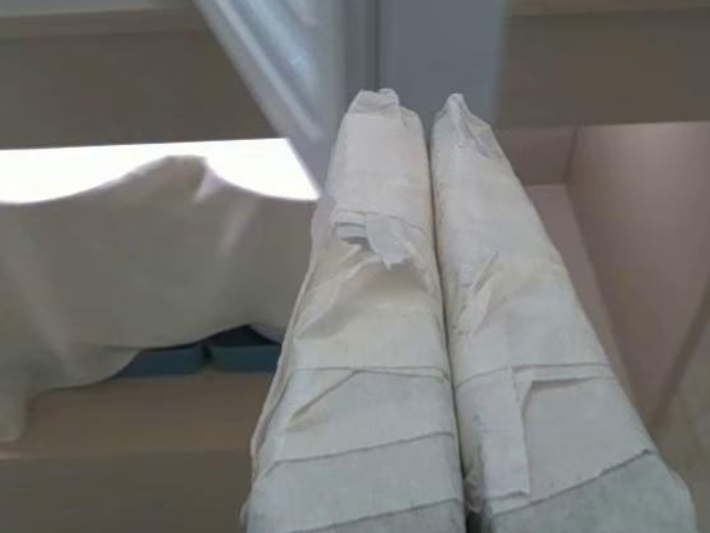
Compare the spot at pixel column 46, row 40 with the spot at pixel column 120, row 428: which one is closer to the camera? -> Looks like the spot at pixel column 46, row 40.
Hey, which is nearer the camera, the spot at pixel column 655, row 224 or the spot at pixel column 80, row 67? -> The spot at pixel column 80, row 67 is closer.
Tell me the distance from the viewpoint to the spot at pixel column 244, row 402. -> It's about 85 centimetres away.
